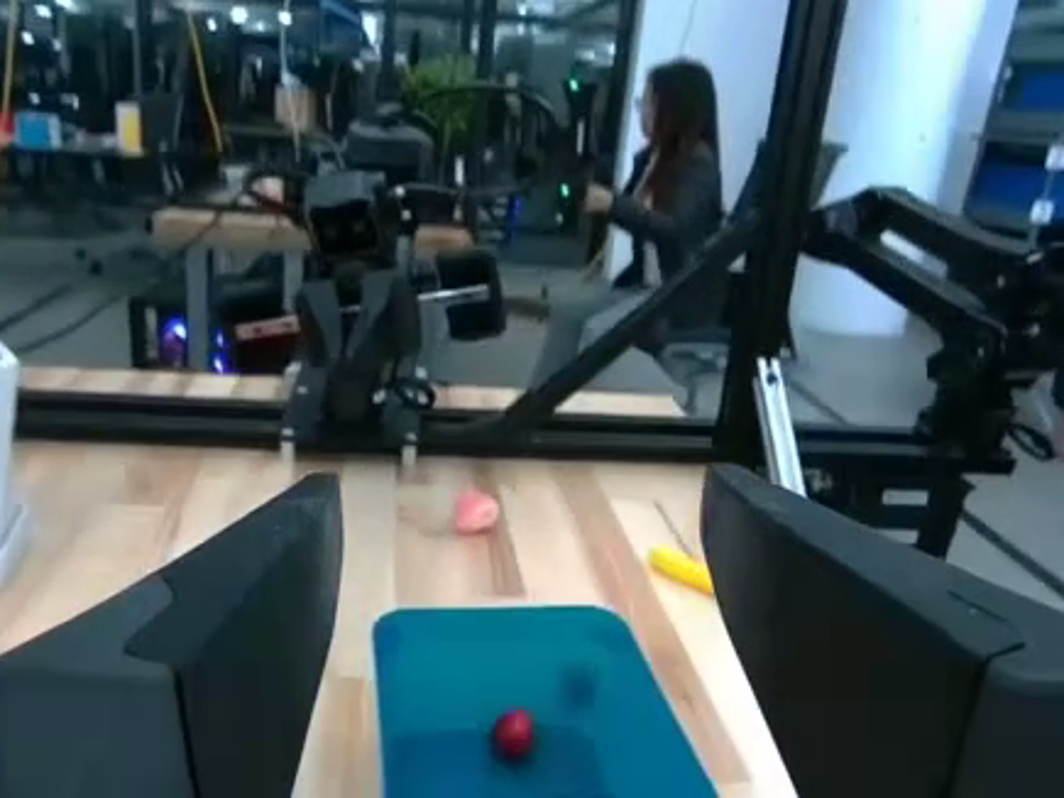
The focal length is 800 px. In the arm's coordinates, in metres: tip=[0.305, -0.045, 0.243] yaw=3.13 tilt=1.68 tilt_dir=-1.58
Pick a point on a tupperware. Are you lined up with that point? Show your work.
Tupperware: pixel (500, 667)
Going straight down, the gripper lands: below the image
Error right in the image ≈ 0.036 m
Error up in the image ≈ 0.260 m
Image right, in the arm's axes = (cos(yaw), sin(yaw)) = (cos(3.13), sin(3.13)) = (-1.000, 0.012)
Image up, in the arm's axes = (-sin(yaw), cos(yaw)) = (-0.012, -1.000)
Move = error right · image right + error up · image up = 0.036 · (-1.000, 0.012) + 0.260 · (-0.012, -1.000) = (-0.039, -0.260) m
Goal = tip + move = (0.305, -0.045) + (-0.039, -0.260) = (0.266, -0.305) m
Distance to move = √((-0.039)² + (-0.260)²) = 0.263 m
Lined up (within 0.02 m)? 0.263 ≥ 0.02, so no
